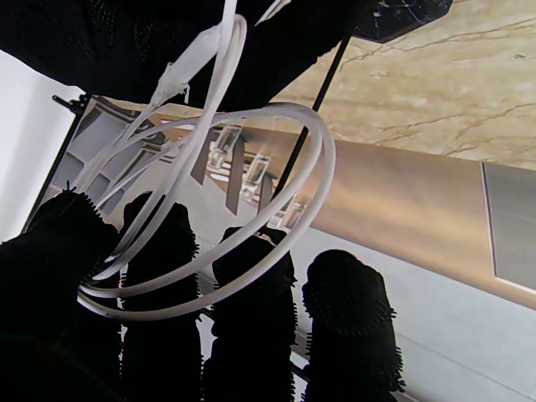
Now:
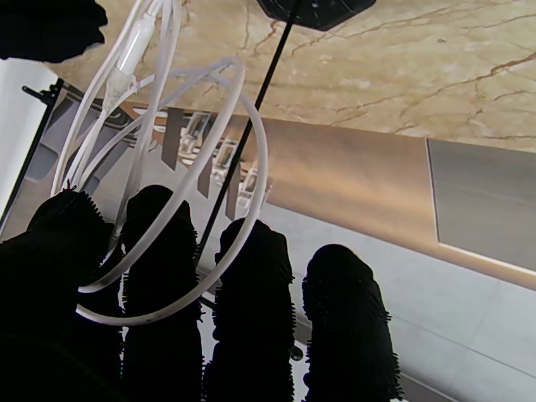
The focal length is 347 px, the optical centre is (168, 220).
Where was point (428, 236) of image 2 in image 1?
[483, 269]
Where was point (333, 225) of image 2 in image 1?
[373, 251]
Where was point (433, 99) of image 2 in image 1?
[499, 120]
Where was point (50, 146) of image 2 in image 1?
[76, 156]
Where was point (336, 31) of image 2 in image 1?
[395, 44]
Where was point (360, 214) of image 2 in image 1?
[405, 241]
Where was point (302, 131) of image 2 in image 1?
[341, 149]
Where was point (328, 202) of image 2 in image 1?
[369, 226]
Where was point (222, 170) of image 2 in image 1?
[252, 187]
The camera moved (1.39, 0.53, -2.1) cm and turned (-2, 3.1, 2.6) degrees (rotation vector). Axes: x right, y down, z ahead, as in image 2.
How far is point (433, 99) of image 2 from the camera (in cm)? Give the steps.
In image 1: (499, 120)
Lens distortion: too large to triangulate
Depth ≈ 33.7 cm
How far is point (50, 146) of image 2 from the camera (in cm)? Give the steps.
In image 1: (76, 156)
Lens distortion: small
With the camera's turn undone = (76, 156) rotated by (2, -3.1, -2.6) degrees = (52, 147)
Parallax in x = 52 - 50 = 2 px, too small to triangulate
Depth ≈ 95.4 cm
